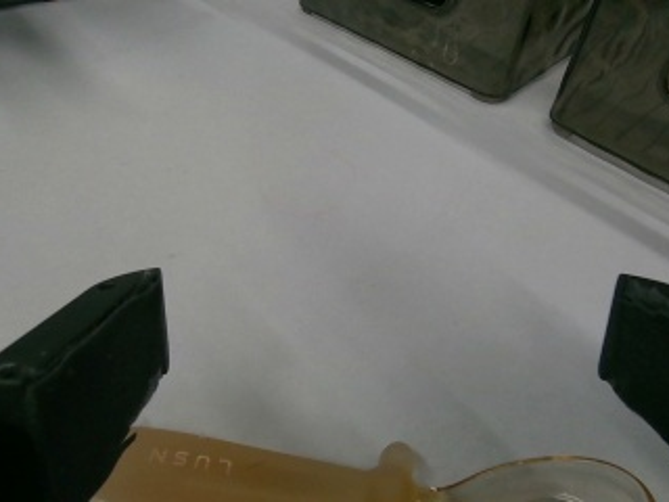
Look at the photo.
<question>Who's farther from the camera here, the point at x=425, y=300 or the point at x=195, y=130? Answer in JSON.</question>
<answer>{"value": "point at x=195, y=130"}</answer>
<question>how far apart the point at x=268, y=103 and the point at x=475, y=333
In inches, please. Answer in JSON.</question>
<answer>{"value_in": 5.7}</answer>
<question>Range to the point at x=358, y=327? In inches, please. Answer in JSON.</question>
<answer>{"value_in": 5.5}</answer>
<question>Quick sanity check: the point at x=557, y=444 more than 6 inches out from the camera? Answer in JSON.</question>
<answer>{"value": false}</answer>
